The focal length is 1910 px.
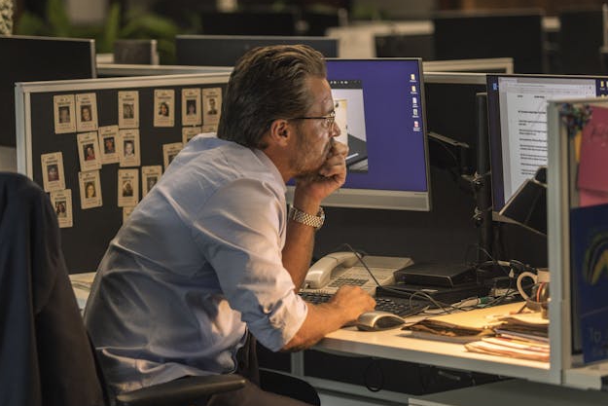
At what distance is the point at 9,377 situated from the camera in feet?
10.4

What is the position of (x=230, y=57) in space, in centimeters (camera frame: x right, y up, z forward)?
(-25, 48, 635)

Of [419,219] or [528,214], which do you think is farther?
[419,219]

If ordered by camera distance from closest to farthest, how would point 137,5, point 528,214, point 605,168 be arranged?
1. point 605,168
2. point 528,214
3. point 137,5

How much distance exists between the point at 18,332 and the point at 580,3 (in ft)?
41.7

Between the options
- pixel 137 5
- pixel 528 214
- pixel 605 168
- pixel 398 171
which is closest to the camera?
pixel 605 168

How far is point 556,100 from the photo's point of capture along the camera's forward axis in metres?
3.06

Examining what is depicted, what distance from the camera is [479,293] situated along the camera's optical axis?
4.08 m

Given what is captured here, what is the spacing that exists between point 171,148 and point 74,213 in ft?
1.21

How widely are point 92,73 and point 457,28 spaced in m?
3.58

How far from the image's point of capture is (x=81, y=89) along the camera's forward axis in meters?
4.36

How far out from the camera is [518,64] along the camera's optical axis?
27.7 ft

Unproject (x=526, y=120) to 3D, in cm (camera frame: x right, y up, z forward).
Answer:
(47, 17, 402)

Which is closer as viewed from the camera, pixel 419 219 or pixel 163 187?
pixel 163 187

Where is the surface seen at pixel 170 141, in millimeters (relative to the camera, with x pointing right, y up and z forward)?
(-324, 149, 4648)

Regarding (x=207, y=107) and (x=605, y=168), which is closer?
(x=605, y=168)

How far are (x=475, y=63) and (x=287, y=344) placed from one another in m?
1.93

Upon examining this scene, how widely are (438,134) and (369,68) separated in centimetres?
24

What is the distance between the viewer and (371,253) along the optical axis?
4788mm

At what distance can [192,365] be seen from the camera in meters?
3.52

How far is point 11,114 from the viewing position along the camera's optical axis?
17.1 ft

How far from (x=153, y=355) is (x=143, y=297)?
11 centimetres

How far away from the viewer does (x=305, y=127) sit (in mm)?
3624
